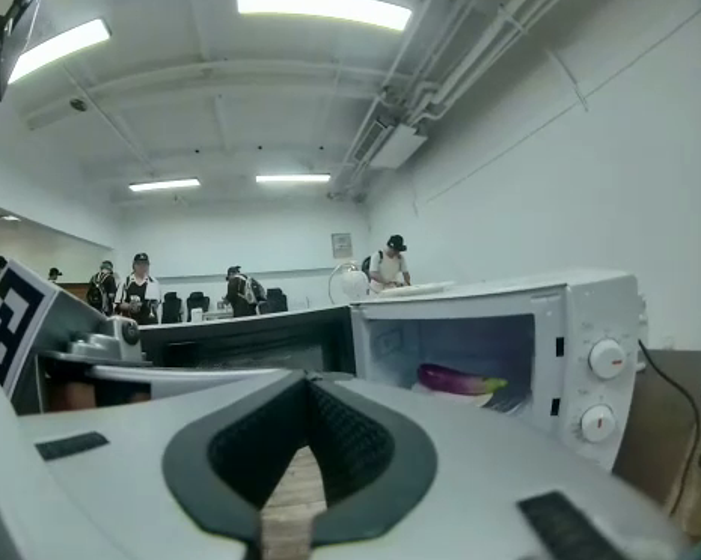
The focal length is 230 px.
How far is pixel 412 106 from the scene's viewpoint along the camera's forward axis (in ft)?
7.512

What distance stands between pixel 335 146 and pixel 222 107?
1926mm

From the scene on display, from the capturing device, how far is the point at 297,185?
13.957ft

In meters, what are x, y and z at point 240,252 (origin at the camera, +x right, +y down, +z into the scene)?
(-2.188, -0.540, 4.174)

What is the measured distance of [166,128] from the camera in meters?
2.171

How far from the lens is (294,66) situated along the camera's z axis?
184.9cm

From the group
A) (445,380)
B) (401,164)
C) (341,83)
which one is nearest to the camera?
(445,380)

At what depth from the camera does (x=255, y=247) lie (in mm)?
4272

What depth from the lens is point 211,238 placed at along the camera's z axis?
13.083 ft

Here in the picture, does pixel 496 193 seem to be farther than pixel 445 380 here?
Yes

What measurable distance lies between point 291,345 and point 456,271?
2.987m

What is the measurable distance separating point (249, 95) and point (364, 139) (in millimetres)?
1640

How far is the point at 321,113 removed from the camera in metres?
2.687

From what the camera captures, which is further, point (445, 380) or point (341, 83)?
point (341, 83)

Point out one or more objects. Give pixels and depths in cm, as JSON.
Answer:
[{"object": "eggplant", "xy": [459, 380], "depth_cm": 39.5}]

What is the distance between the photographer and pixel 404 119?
8.131 feet

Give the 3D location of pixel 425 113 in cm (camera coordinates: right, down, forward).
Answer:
(93.5, -185.6, 221.4)

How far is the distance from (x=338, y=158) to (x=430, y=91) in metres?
2.157
